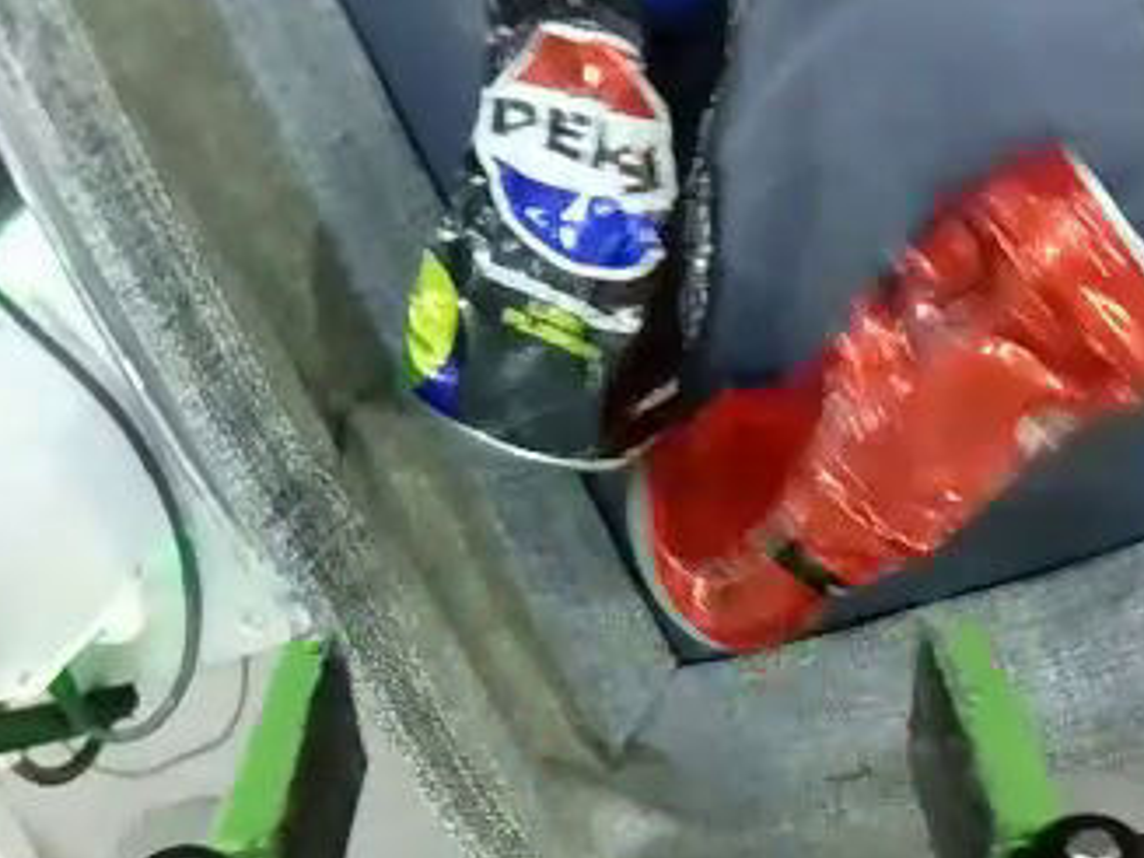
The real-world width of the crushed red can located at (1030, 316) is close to 0.05 metres.
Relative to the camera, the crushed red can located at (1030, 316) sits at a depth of 0.23 metres.
